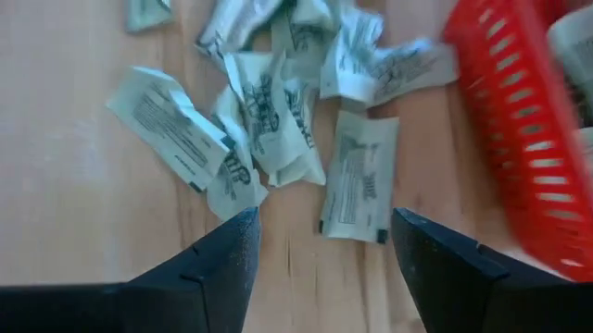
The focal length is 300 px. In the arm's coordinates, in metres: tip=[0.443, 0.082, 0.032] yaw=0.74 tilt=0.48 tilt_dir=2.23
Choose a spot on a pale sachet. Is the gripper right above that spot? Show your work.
Pale sachet: pixel (357, 206)
Going straight down, the gripper lands at: (319, 215)
Offset right in the picture ≈ 0.017 m
Offset up in the picture ≈ 0.004 m
Picture right, in the arm's axes = (cos(yaw), sin(yaw)) = (cos(0.74), sin(0.74)) = (0.738, 0.674)
Picture up, in the arm's axes = (-sin(yaw), cos(yaw)) = (-0.674, 0.738)
Move = offset right × picture right + offset up × picture up = 0.017 × (0.738, 0.674) + 0.004 × (-0.674, 0.738) = (0.010, 0.014) m
Goal = tip + move = (0.443, 0.082) + (0.010, 0.014) = (0.453, 0.096) m
Length of the move = √(0.010² + 0.014²) = 0.017 m
Lined up (within 0.02 m)? 0.017 < 0.02, so yes
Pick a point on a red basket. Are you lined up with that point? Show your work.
Red basket: pixel (511, 82)
Going straight down, the gripper lands at: (319, 215)
Offset right in the picture ≈ 0.073 m
Offset up in the picture ≈ 0.054 m
Picture right, in the arm's axes = (cos(yaw), sin(yaw)) = (cos(0.74), sin(0.74)) = (0.738, 0.674)
Picture up, in the arm's axes = (-sin(yaw), cos(yaw)) = (-0.674, 0.738)
Move = offset right × picture right + offset up × picture up = 0.073 × (0.738, 0.674) + 0.054 × (-0.674, 0.738) = (0.017, 0.089) m
Goal = tip + move = (0.443, 0.082) + (0.017, 0.089) = (0.460, 0.171) m
Length of the move = √(0.017² + 0.089²) = 0.091 m
Lined up (within 0.02 m)? 0.091 ≥ 0.02, so no
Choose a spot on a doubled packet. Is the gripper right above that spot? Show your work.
Doubled packet: pixel (254, 68)
Going straight down, the gripper lands at: (319, 215)
Offset right in the picture ≈ -0.033 m
Offset up in the picture ≈ 0.068 m
Picture right, in the arm's axes = (cos(yaw), sin(yaw)) = (cos(0.74), sin(0.74)) = (0.738, 0.674)
Picture up, in the arm's axes = (-sin(yaw), cos(yaw)) = (-0.674, 0.738)
Move = offset right × picture right + offset up × picture up = -0.033 × (0.738, 0.674) + 0.068 × (-0.674, 0.738) = (-0.070, 0.028) m
Goal = tip + move = (0.443, 0.082) + (-0.070, 0.028) = (0.373, 0.110) m
Length of the move = √((-0.070)² + 0.028²) = 0.075 m
Lined up (within 0.02 m)? 0.075 ≥ 0.02, so no
